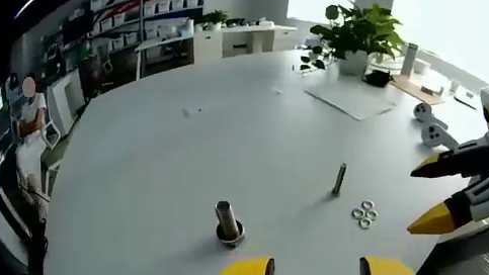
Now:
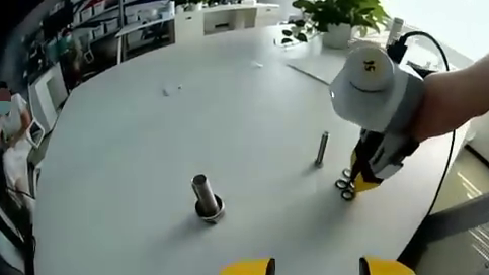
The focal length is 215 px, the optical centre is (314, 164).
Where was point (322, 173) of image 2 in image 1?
[339, 202]
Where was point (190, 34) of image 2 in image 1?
[209, 54]
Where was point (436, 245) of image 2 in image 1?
[448, 271]
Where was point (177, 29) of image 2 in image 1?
[196, 48]
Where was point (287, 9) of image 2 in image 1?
[304, 32]
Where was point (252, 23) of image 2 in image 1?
[270, 45]
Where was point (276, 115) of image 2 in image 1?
[296, 144]
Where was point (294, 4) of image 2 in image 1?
[311, 30]
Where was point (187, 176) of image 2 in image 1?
[208, 199]
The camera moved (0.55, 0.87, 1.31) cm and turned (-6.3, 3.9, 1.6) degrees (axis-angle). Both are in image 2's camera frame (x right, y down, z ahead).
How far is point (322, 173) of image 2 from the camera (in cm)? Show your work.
In image 1: (339, 202)
Lens distortion: small
Corrected for the turn = (339, 202) rotated by (6.3, -3.9, -1.6) degrees = (325, 177)
Parallax in y = 177 - 173 = 4 px, too small to triangulate
Depth by eye ≈ 32.6 cm
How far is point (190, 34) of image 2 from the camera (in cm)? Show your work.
In image 1: (209, 54)
Lens distortion: too large to triangulate
Depth by eye ≈ 215.2 cm
